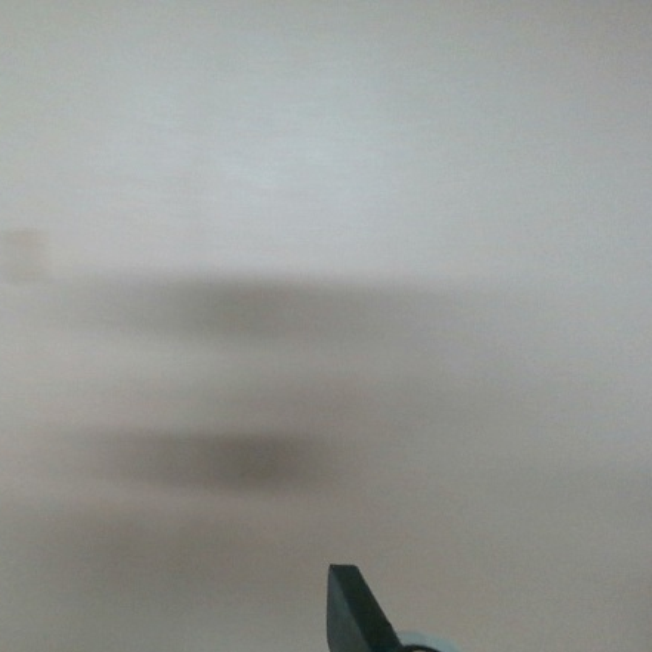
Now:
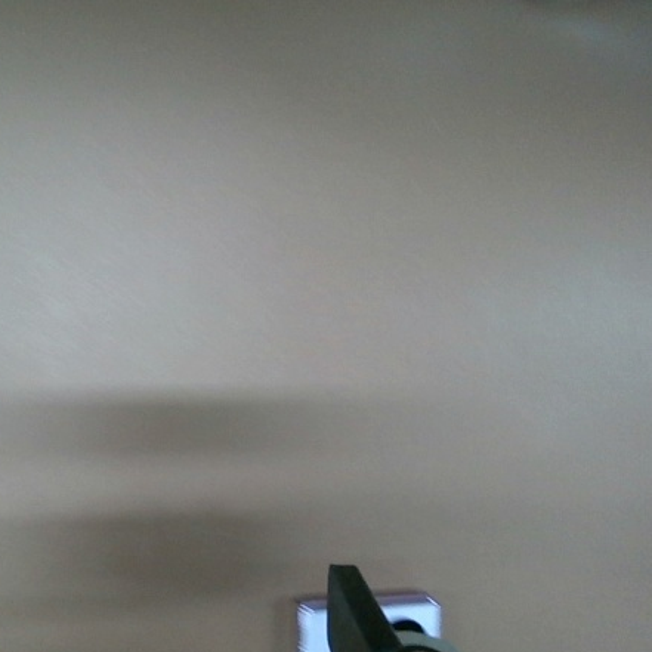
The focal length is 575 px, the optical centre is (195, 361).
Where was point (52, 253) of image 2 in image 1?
[579, 135]
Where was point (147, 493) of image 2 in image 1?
[635, 388]
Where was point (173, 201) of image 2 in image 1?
out of view
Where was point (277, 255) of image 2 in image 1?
out of view
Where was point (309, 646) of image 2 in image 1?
out of view
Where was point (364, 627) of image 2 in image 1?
on the gripper
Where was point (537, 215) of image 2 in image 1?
out of view
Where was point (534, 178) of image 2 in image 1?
out of view
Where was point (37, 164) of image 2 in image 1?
[581, 32]
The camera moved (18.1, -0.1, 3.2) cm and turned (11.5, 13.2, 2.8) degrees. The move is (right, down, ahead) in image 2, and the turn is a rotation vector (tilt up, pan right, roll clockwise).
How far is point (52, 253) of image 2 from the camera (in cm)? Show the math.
In image 1: (579, 135)
Lens distortion: small
Without the rotation = (579, 135) rotated by (-11.5, -13.2, -2.8) degrees = (389, 265)
Disparity in x = 389 - 52 = 337 px
Pixels from centre = 389 - 195 = 194 px
Depth = (focal length · move right - pixels from centre · move ahead) / disparity = (575 · 18.1 - 194 · 3.2) / 337 = (10407.5 - 620.8) / 337 = 9786.7 / 337 = 29.0 cm
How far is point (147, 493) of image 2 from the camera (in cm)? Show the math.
In image 1: (635, 388)
Lens distortion: small
Without the rotation = (635, 388) rotated by (-11.5, -13.2, -2.8) degrees = (464, 479)
Disparity in x = 464 - 147 = 317 px
Pixels from centre = 464 - 195 = 269 px
Depth = (focal length · move right - pixels from centre · move ahead) / disparity = (575 · 18.1 - 269 · 3.2) / 317 = (10407.5 - 860.8) / 317 = 9546.7 / 317 = 30.1 cm
